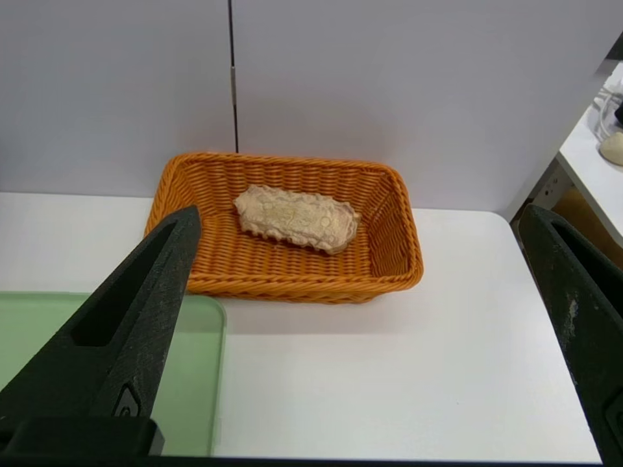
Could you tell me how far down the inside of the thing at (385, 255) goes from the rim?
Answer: ~0.08m.
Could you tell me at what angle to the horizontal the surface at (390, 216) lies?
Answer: ~73 deg.
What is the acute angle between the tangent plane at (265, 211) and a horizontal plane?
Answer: ~32 deg.
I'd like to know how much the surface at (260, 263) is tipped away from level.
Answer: ~6 deg.
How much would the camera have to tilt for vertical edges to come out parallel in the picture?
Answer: ~49 deg.
